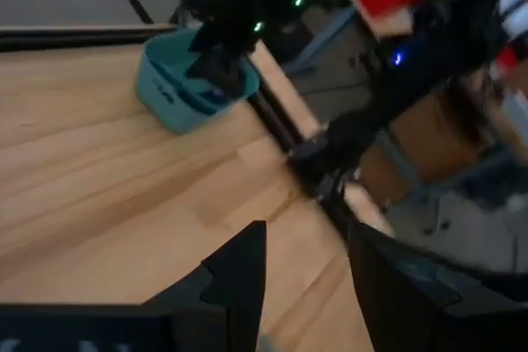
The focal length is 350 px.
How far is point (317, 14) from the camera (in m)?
3.369
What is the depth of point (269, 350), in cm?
49.4
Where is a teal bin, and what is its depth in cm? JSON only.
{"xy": [182, 99], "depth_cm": 51.5}
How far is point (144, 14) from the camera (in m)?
1.910
